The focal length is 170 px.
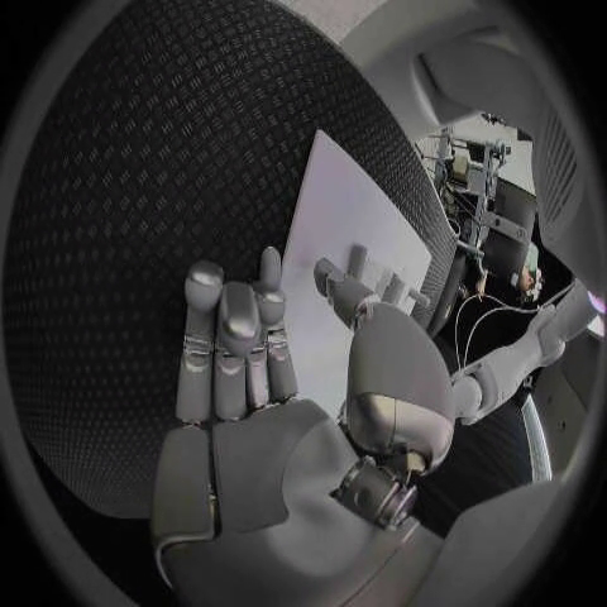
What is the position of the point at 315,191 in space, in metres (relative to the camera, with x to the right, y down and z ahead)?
(0.012, -0.073, 0.130)

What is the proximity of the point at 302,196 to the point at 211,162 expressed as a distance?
0.07m

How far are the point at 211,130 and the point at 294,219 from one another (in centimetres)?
8.0

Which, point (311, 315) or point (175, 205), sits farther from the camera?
point (311, 315)

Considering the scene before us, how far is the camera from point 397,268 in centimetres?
25.2

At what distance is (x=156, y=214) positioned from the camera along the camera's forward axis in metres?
0.08

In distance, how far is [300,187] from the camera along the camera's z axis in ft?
0.40

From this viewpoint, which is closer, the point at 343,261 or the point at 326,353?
the point at 343,261

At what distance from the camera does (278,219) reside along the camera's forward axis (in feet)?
0.41

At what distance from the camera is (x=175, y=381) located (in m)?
0.12

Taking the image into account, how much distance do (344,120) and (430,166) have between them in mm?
2146

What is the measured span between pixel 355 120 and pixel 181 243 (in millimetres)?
170

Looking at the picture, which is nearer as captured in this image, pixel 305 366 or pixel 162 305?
pixel 162 305

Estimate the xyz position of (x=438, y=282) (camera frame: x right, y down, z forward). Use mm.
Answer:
(477, -53, 478)

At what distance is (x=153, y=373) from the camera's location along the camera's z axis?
108mm

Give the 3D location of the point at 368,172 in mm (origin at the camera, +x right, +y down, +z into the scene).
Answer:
(71, -109, 152)

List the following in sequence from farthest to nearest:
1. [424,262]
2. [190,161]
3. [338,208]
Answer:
[424,262] > [338,208] > [190,161]

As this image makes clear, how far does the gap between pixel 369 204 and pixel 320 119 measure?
0.09 m

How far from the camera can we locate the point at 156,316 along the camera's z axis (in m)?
0.10

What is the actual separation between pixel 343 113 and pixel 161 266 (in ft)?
0.57

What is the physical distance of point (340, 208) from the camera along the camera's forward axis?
0.493 ft

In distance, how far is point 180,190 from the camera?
8.1 cm

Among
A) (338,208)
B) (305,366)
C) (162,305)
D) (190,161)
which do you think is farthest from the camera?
(305,366)
